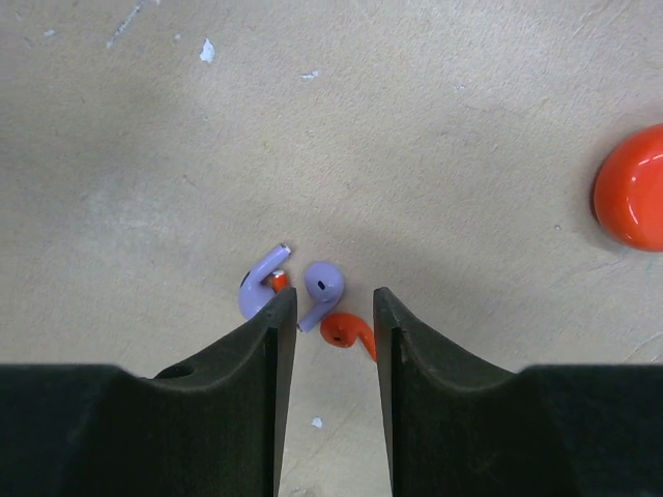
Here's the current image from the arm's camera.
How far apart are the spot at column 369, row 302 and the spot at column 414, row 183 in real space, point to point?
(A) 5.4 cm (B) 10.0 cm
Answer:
(A) 5.4 cm
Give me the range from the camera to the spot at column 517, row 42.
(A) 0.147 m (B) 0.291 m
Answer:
(A) 0.147 m
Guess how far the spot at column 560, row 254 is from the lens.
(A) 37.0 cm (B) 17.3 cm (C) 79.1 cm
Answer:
(B) 17.3 cm
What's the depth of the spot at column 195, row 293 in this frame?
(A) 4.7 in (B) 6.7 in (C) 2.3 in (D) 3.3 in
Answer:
(B) 6.7 in
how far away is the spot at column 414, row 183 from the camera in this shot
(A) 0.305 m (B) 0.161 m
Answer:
(B) 0.161 m
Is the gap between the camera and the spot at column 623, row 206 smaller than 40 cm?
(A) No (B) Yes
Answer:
(B) Yes
